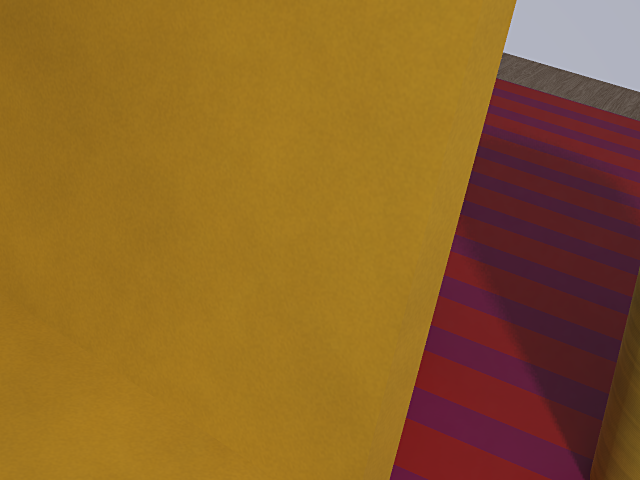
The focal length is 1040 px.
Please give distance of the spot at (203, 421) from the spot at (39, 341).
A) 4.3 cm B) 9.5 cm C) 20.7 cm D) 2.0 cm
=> A)
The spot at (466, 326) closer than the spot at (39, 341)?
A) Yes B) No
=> B)
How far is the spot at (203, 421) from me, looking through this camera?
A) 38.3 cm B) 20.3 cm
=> B)
